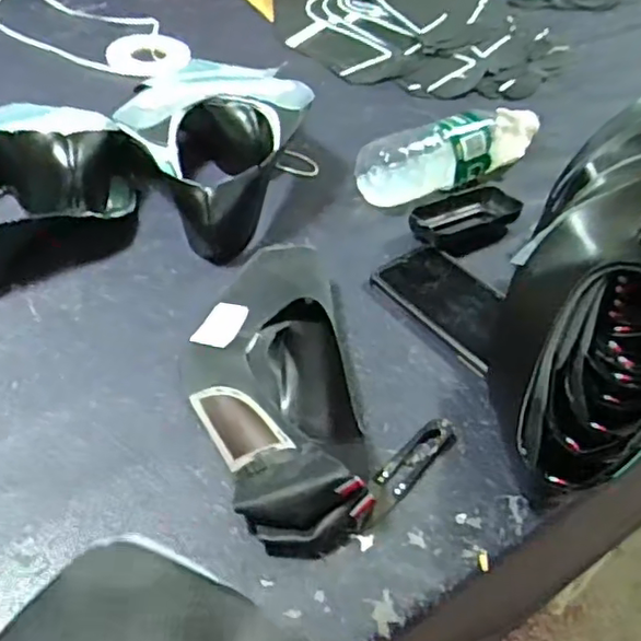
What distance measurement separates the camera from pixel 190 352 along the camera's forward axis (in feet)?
1.635

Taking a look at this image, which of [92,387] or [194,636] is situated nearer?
[194,636]

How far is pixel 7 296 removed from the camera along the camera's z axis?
0.532 m

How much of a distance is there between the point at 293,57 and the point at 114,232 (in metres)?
0.422

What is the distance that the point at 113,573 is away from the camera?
0.275 meters

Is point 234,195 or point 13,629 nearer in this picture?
point 13,629

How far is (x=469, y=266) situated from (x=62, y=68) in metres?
0.568

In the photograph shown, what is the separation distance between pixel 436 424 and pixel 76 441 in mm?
243

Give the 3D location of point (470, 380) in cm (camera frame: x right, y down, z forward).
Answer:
(11.3, 4.5, 50.0)

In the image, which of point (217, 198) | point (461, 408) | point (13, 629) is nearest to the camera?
point (13, 629)

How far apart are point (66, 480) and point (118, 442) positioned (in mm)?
40

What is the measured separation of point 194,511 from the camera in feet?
1.361

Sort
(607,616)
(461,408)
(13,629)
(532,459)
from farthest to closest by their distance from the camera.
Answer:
(607,616) → (461,408) → (532,459) → (13,629)

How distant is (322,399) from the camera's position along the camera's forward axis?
45.5cm

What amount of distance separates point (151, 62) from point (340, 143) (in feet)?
0.862

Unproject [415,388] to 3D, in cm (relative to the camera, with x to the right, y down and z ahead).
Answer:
(7.0, 5.0, 49.0)

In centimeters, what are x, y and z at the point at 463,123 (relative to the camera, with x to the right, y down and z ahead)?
(14.4, -19.9, 66.8)

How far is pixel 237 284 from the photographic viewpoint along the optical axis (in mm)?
546

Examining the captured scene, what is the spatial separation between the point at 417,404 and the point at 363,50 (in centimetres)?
57.6

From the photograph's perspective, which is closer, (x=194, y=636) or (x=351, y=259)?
(x=194, y=636)

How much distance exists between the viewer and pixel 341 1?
940 mm

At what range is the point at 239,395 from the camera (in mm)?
462

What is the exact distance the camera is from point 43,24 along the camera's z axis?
879 millimetres
